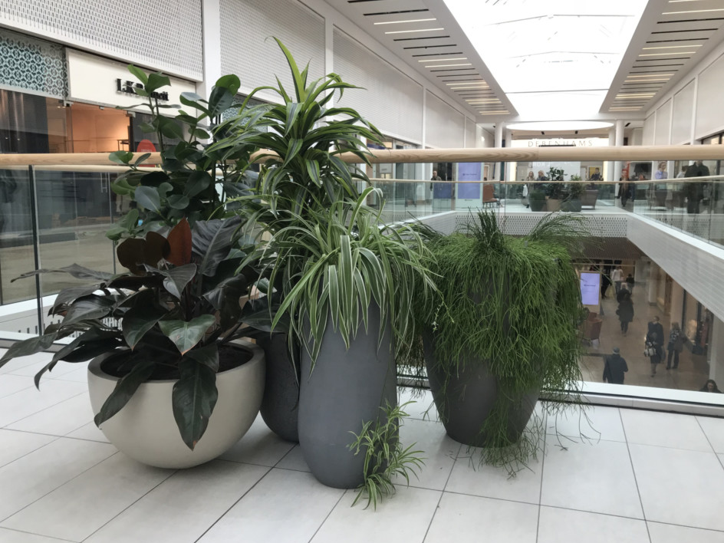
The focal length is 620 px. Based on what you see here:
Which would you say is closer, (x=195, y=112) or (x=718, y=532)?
(x=718, y=532)

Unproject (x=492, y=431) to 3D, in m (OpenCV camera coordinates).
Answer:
(0.48, 0.58, 2.27)

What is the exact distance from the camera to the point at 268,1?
952 centimetres

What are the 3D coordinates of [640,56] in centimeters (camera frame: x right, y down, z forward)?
(688, -531, 1540)

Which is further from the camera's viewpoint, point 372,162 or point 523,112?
point 523,112

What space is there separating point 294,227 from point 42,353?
8.26 feet

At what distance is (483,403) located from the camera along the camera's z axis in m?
2.32

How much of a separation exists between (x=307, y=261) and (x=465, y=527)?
3.16 ft

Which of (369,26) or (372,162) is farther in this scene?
(369,26)

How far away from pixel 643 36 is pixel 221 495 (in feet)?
46.4

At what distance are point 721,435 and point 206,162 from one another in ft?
7.64

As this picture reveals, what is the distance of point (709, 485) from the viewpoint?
2125 millimetres

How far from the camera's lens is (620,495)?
81.8 inches

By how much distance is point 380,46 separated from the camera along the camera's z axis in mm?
14779

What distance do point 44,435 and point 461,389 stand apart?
172 cm

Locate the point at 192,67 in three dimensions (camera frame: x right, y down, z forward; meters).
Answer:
(-2.10, -2.54, 7.81)

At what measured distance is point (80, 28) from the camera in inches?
239

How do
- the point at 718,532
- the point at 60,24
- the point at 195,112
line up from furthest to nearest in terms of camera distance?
the point at 195,112, the point at 60,24, the point at 718,532

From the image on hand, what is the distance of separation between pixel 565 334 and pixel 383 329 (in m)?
0.66

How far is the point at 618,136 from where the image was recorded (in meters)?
28.1

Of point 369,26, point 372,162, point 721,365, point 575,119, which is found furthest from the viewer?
point 575,119

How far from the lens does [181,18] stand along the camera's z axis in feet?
24.6

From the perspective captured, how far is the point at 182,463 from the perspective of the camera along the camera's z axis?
2.18 meters
